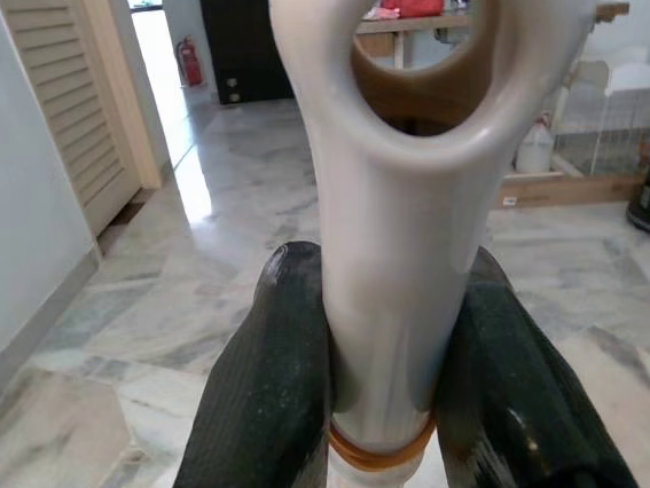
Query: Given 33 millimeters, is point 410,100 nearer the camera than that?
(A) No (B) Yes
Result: (A) No
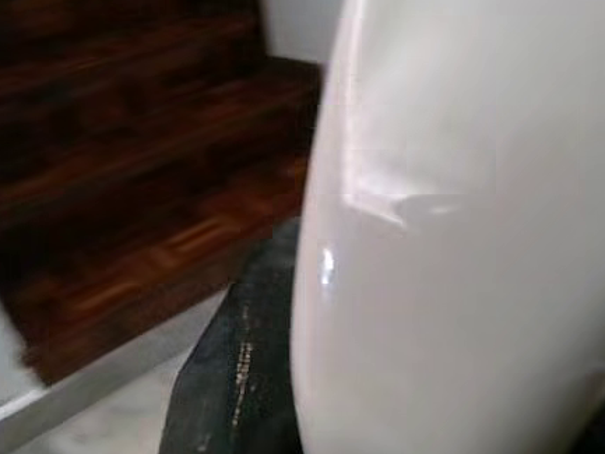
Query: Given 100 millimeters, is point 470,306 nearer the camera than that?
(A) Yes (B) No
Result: (A) Yes
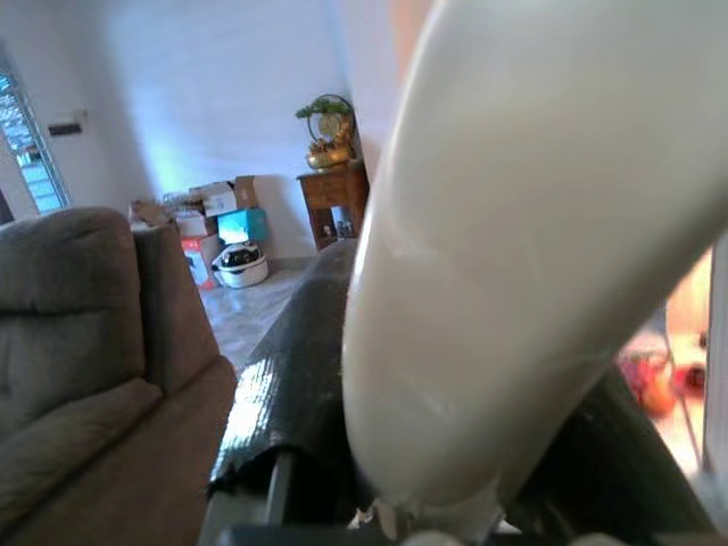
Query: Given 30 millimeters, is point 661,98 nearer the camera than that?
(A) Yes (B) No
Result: (B) No
